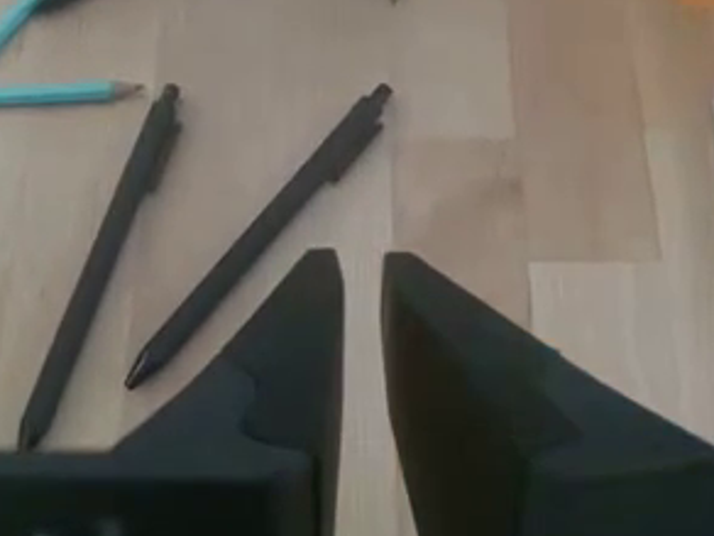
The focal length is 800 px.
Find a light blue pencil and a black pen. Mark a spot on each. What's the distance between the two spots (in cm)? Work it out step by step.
Light blue pencil: pixel (3, 33), depth ~ 32.8 cm
Black pen: pixel (355, 133), depth ~ 30.2 cm
Difference across the image ~ 14.9 cm
Depth difference = 32.8 - 30.2 = 2.6 cm
Distance = sqrt(difference across the image**2 + depth difference**2) = sqrt(14.9**2 + 2.6**2) = 15.1 cm
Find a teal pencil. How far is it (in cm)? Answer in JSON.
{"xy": [67, 94], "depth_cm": 31.6}
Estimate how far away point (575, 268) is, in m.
0.28
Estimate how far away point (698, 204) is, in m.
0.29
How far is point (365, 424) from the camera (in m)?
0.27
